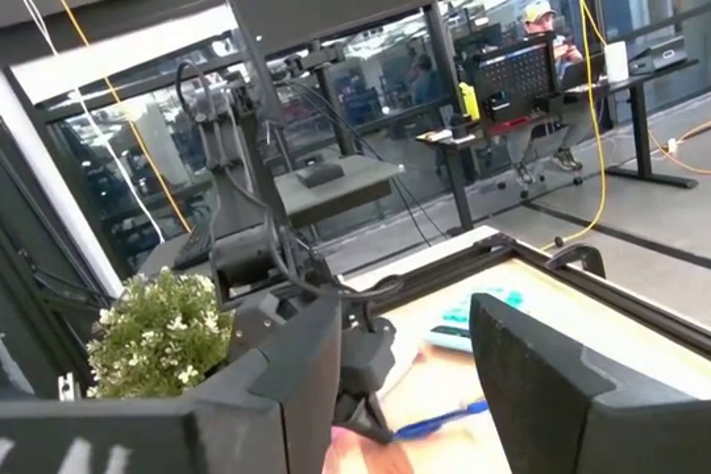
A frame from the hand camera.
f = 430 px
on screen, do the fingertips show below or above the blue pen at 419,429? above
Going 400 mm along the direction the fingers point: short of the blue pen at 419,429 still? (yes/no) no
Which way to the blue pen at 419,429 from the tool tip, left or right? right
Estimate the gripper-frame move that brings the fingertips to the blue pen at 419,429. right: 41 mm / down: 300 mm / forward: 257 mm
